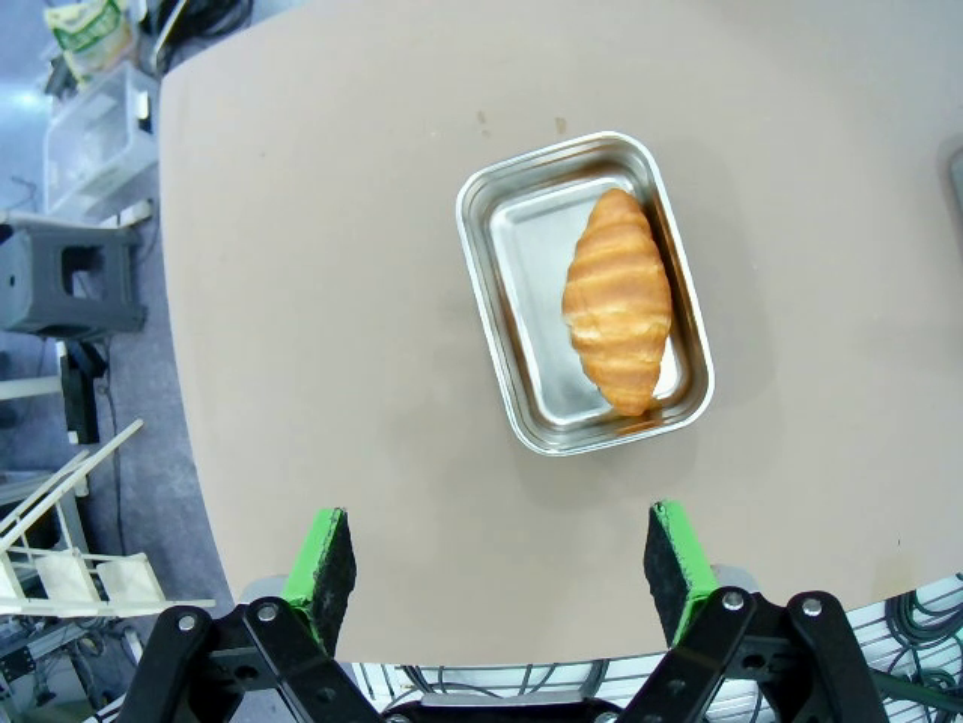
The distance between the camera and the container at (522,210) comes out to 0.372 meters.
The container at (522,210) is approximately 0.128 meters in width.
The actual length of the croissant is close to 0.146 meters.
